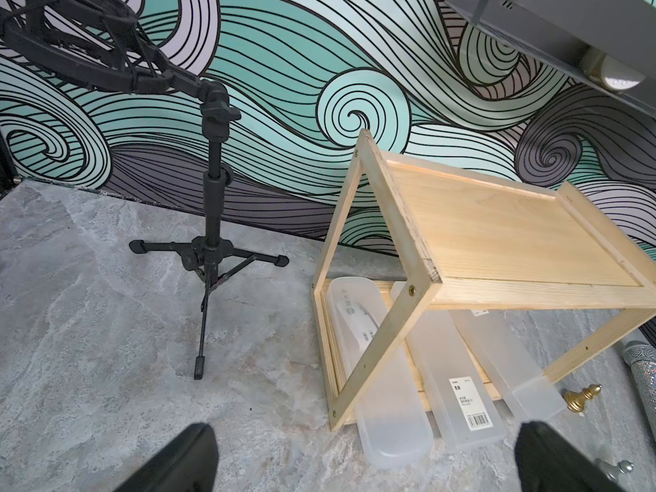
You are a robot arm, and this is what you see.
From where the picture was taken, the black stand located at (x=208, y=248) is about 34cm away.
The lateral shift required before the jaws line up with the black stand located at (x=208, y=248) is 17cm left.
